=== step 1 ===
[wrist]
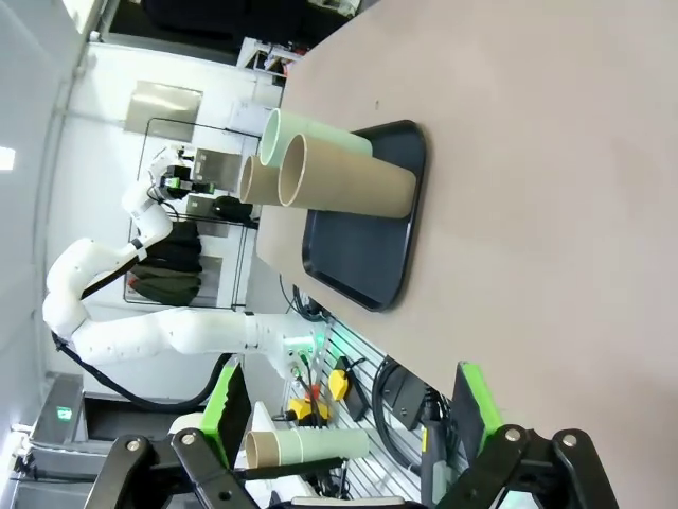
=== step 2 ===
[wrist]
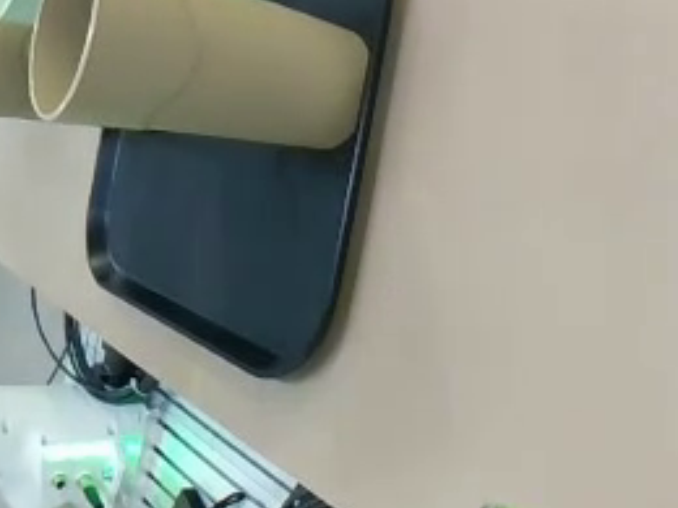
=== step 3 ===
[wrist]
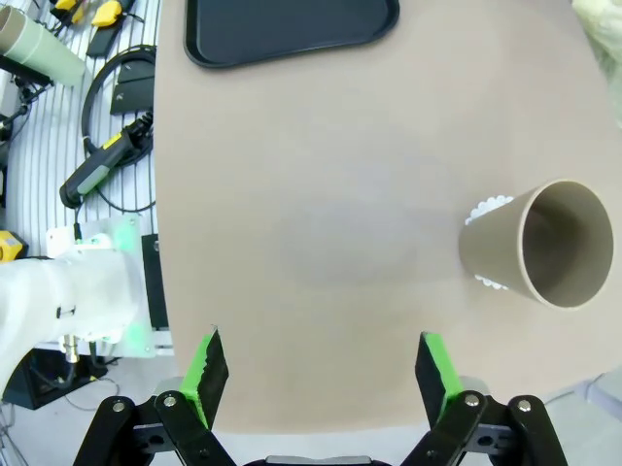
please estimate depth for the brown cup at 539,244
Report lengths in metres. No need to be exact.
The brown cup at 539,244 sits about 0.32 m away.

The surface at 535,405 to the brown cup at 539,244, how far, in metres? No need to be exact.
About 0.30 m.

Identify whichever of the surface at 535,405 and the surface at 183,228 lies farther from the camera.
The surface at 183,228 is more distant.

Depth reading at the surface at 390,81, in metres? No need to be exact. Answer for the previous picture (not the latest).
Somewhere near 0.47 m.

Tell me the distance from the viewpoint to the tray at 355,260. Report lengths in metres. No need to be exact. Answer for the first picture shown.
0.60 m, roughly.

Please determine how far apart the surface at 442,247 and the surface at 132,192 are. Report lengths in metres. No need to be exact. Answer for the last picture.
Roughly 0.49 m in a straight line.

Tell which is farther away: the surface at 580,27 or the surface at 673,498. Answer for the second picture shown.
The surface at 580,27 is the more distant one.

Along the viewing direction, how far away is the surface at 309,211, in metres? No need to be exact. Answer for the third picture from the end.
0.77 m.

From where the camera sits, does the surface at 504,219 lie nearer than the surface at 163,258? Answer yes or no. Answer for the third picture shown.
Yes

